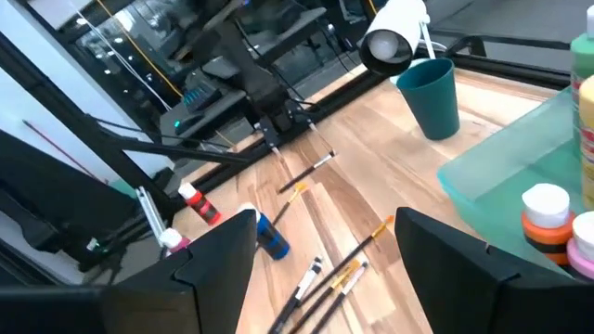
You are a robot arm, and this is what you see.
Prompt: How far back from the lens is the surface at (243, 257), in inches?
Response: about 3.4 in

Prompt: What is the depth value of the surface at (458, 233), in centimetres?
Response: about 8.1 cm

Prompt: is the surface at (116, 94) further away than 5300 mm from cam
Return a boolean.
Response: false

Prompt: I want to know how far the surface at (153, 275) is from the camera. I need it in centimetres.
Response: about 6.0 cm

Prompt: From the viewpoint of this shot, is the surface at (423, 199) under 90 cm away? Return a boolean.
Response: true

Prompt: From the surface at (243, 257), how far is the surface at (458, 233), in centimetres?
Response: about 6.0 cm

